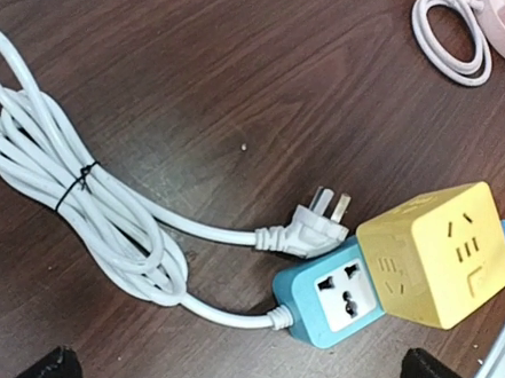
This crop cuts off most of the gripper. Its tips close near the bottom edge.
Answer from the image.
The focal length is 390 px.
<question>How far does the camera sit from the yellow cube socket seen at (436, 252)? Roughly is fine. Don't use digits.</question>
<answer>Sixteen centimetres.</answer>
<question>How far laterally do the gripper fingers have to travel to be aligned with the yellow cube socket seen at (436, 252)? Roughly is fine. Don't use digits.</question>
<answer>Right nine centimetres.</answer>
